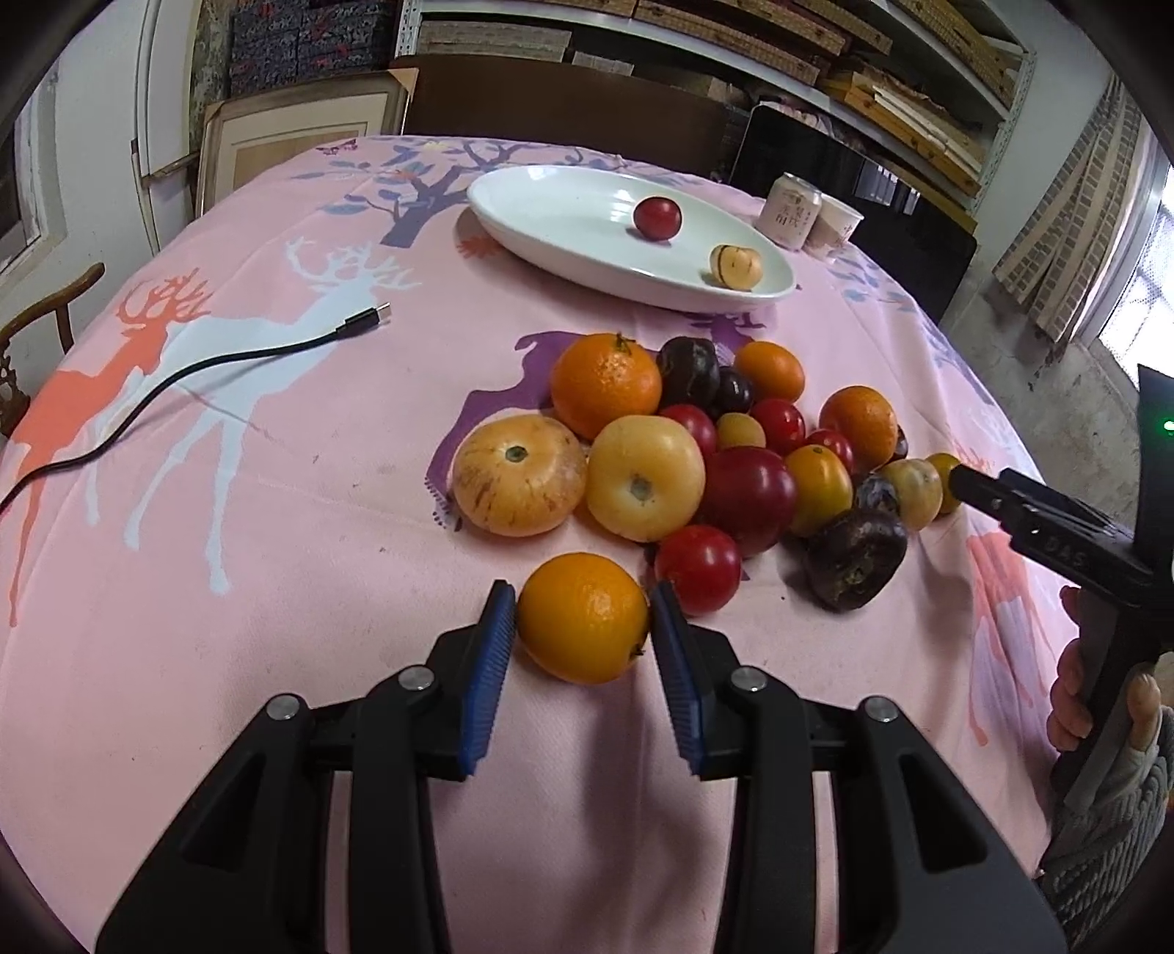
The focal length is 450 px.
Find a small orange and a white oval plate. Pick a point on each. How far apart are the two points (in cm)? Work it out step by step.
Small orange: at (605, 379), depth ≈ 16.7 cm
White oval plate: at (564, 220), depth ≈ 32.2 cm
Difference across the image ≈ 17.6 cm
Depth difference = 32.2 - 16.7 = 15.5 cm
Distance = √(difference across the image² + depth difference²) = √(17.6² + 15.5²) = 23.5 cm
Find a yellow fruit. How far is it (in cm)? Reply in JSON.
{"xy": [735, 428], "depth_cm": 18.3}
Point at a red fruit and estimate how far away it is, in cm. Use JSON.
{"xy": [698, 561], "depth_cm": 13.5}
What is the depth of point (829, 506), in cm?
16.2
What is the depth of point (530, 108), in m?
0.837
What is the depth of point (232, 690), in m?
0.094
